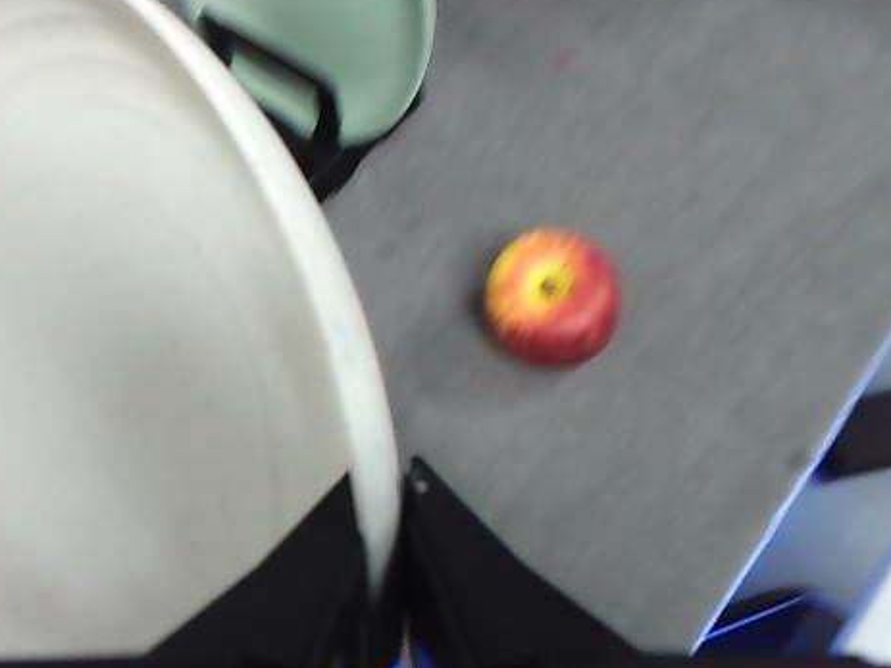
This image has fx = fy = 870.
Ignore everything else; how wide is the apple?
About 2.9 inches, judging by the image.

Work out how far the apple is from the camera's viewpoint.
Around 19.0 inches.

